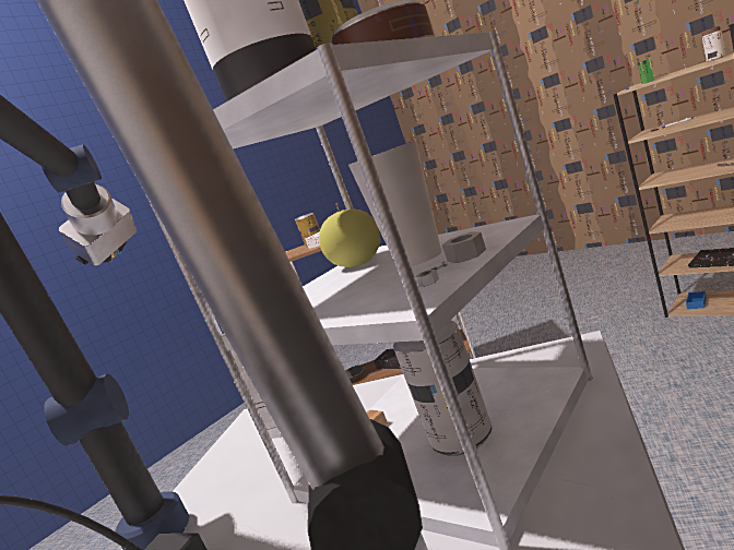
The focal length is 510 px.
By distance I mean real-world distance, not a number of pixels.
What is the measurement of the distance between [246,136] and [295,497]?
0.371 m

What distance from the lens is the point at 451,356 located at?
1.541 feet

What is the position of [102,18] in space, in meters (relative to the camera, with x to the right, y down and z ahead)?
(-0.098, -0.096, 0.200)

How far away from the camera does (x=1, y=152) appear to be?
239.1 cm

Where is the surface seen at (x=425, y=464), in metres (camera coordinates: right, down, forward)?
(0.058, 0.186, 0.501)

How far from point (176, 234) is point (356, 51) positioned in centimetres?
17.9

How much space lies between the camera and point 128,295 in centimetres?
268.3

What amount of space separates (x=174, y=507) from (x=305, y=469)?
0.401 metres

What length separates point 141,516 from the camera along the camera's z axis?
562 millimetres

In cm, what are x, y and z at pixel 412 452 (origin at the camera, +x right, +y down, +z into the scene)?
(4.8, 18.4, 52.9)

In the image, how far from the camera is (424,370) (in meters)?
0.470

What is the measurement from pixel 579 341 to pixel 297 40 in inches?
16.05

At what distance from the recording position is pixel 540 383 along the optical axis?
559 millimetres

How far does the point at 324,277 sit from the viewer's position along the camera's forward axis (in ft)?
1.976

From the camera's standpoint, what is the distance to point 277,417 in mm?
243

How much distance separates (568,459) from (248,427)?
48.8 cm

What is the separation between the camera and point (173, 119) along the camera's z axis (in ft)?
0.688

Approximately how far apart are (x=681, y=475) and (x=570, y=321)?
1.136 metres
